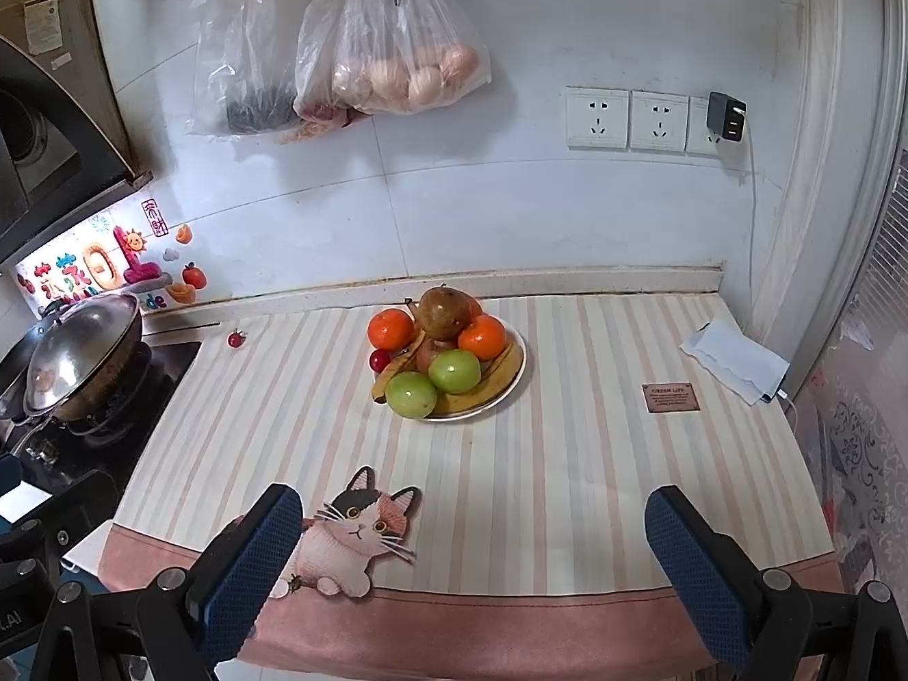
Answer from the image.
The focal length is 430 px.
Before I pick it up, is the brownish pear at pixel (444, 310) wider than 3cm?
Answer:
Yep
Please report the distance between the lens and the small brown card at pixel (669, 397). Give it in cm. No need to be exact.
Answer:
Approx. 53cm
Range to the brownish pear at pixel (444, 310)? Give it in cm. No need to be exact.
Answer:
Approx. 51cm
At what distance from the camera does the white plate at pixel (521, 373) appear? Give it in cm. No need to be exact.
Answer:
Approx. 54cm
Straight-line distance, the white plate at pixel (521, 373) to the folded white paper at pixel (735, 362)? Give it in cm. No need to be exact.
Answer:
Approx. 32cm
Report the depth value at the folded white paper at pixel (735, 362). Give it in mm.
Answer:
Approx. 537mm
